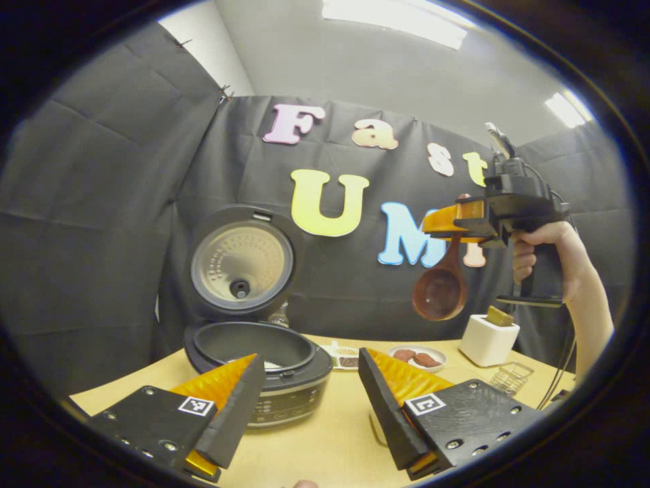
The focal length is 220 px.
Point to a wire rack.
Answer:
(510, 375)

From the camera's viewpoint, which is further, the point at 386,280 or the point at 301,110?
the point at 301,110

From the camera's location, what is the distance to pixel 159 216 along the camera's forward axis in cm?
71.3

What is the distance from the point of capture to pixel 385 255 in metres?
0.947

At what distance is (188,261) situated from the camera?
13.13 inches

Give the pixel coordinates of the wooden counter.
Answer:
(317,447)

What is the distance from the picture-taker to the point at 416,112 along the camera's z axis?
5.653 feet

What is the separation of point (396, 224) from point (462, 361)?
726 mm

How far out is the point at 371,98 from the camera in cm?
176.0

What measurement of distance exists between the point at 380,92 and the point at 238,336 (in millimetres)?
2627

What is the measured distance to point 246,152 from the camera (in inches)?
37.93

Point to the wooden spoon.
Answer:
(441, 288)

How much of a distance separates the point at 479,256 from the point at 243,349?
3.877 ft

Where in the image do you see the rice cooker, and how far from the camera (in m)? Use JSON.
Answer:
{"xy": [294, 390], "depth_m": 0.224}

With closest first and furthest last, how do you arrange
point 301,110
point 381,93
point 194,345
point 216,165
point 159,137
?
point 194,345, point 159,137, point 216,165, point 301,110, point 381,93

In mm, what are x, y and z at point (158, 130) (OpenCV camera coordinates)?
(-710, -576, 600)

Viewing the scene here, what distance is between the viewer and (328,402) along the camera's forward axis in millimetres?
347

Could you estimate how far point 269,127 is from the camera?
101.0 cm

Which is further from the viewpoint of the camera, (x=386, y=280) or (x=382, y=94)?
(x=382, y=94)

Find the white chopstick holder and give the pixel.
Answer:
[489,339]

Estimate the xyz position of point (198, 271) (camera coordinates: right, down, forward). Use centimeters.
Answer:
(-23.9, 5.8, 35.7)

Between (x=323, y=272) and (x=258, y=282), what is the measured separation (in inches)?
18.54

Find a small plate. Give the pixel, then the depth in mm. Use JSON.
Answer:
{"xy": [418, 355], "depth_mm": 589}
